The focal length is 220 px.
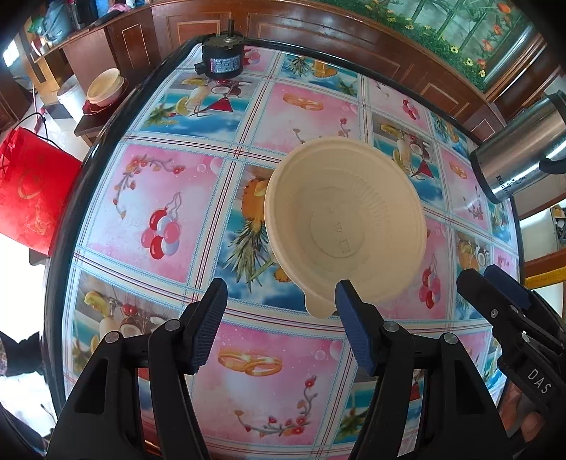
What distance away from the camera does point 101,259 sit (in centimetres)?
15.7

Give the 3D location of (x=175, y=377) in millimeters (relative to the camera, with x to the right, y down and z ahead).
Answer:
(-32, 44, 50)

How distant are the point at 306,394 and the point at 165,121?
1.058ft

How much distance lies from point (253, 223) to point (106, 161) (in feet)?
0.631

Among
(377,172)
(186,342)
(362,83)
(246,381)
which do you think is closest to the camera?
(186,342)

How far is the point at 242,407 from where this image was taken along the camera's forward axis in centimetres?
14.4

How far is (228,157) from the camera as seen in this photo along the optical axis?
0.206m

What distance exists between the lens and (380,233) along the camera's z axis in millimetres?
205

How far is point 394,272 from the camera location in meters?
0.162

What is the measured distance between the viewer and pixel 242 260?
0.593 ft

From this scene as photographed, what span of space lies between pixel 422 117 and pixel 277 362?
1.400 ft

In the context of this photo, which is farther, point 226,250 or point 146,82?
point 146,82

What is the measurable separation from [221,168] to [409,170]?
0.760 feet

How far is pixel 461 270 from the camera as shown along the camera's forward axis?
219mm

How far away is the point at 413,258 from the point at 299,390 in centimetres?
15.2

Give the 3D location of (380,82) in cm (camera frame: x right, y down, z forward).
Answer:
(17.8, -26.6, 29.4)

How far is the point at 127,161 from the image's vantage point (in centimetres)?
18.7

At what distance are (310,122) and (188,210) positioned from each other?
171 mm

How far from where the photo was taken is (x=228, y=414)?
13.9 centimetres

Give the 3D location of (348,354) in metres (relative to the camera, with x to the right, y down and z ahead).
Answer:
(0.062, 0.112, 0.171)

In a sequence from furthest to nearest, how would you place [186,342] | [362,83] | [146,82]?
[362,83] → [146,82] → [186,342]

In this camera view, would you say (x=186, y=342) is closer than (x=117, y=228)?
Yes

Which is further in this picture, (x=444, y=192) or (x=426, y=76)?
(x=426, y=76)
